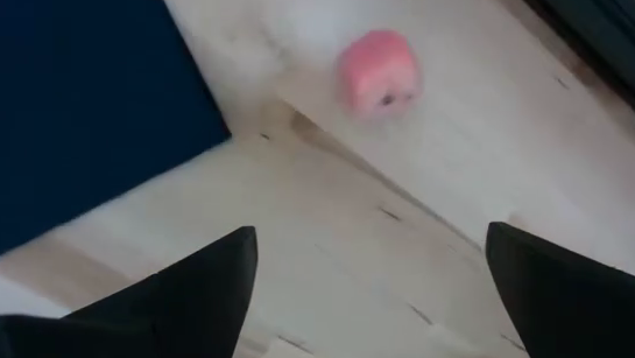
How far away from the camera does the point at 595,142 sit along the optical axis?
174mm

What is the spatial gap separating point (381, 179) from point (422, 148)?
0.076ft

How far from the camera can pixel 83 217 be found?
0.165m

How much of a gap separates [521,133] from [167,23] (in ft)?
0.525

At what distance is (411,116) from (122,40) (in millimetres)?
122

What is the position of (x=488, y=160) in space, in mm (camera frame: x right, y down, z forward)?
(80, -9, 172)

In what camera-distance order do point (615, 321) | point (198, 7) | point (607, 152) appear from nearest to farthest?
point (615, 321), point (198, 7), point (607, 152)

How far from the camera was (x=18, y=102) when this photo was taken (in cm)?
15.0

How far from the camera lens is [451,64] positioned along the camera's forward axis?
0.528 ft

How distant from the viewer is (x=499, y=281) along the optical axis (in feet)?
0.319

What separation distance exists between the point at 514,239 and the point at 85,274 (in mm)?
173

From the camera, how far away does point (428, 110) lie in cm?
16.6

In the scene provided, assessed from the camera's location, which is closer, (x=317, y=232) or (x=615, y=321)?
(x=615, y=321)

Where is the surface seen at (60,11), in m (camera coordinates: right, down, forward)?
(-0.097, -0.063, 0.144)

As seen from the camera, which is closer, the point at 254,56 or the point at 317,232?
the point at 254,56

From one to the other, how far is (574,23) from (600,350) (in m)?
0.136

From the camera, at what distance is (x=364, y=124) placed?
0.166 m

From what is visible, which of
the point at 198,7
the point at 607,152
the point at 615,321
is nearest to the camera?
the point at 615,321

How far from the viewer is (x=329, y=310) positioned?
0.611ft

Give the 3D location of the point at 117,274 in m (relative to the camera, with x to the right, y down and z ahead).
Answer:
(-0.089, 0.043, 0.173)

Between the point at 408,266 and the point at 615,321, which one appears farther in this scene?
the point at 408,266

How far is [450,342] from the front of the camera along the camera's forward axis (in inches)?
7.66

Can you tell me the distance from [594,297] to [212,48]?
5.84 inches
